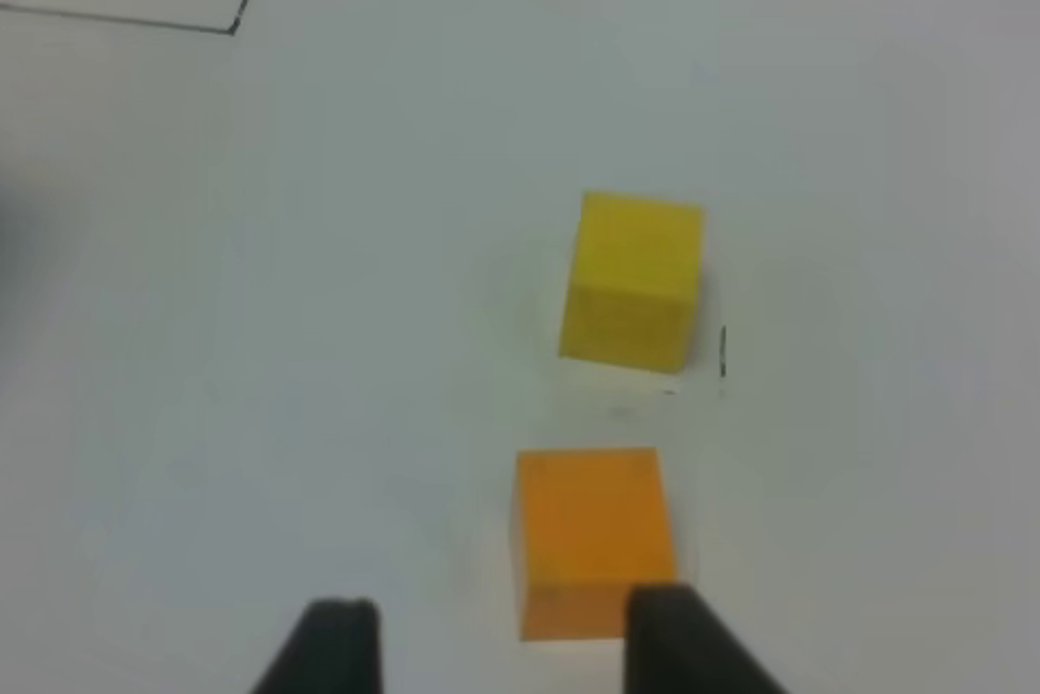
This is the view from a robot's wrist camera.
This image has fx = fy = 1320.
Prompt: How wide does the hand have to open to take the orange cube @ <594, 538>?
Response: About 42 mm

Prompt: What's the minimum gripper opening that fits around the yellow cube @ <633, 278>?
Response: About 41 mm

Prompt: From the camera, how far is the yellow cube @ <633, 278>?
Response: About 416 mm

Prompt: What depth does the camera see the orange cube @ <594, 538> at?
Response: About 360 mm

